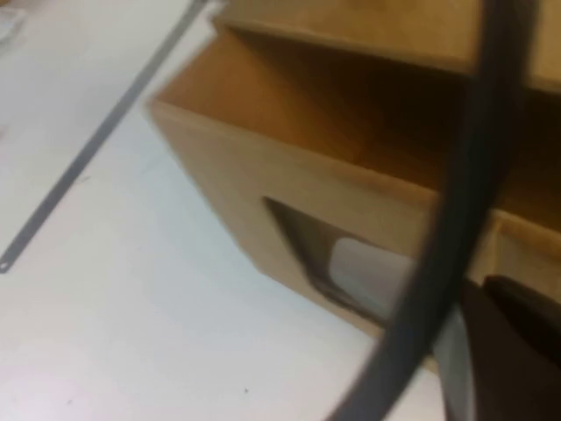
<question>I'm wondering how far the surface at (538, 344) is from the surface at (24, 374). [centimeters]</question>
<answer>51.7 cm</answer>
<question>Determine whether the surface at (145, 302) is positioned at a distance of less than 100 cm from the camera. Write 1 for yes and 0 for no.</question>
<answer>1</answer>
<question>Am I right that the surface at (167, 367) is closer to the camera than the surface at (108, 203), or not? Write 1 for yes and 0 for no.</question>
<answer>1</answer>
